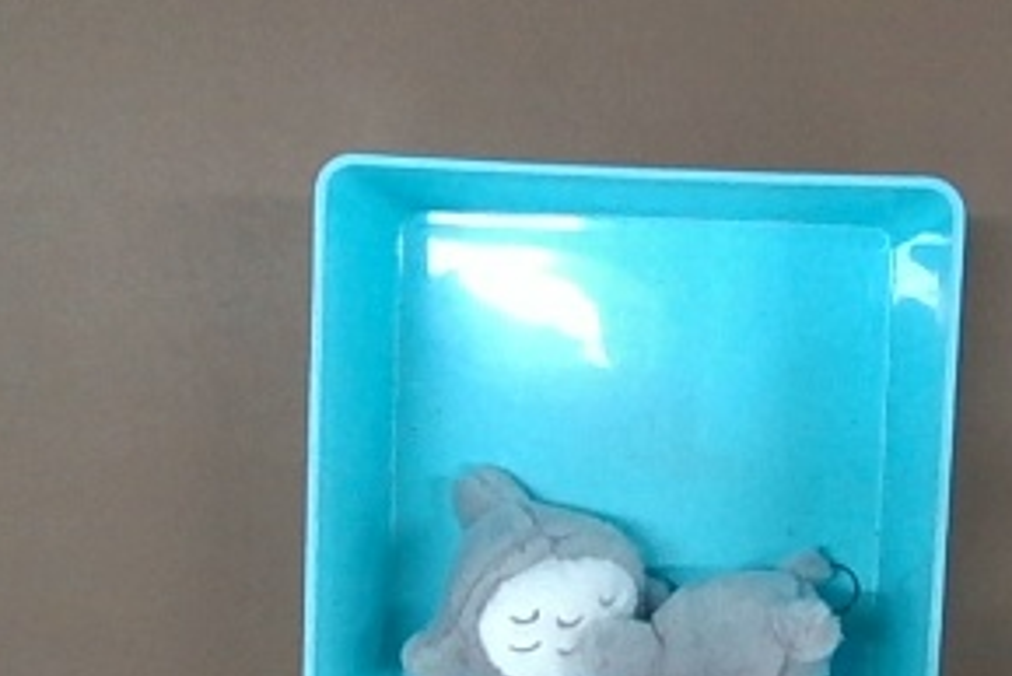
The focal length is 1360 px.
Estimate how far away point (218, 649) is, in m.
0.619
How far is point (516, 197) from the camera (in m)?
0.560
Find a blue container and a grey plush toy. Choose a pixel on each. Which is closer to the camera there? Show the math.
Blue container: pixel (702, 355), depth ~ 60.9 cm
Grey plush toy: pixel (726, 667), depth ~ 53.5 cm
Depths: 53.5 < 60.9
Closer to the camera: grey plush toy
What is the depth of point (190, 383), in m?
0.610
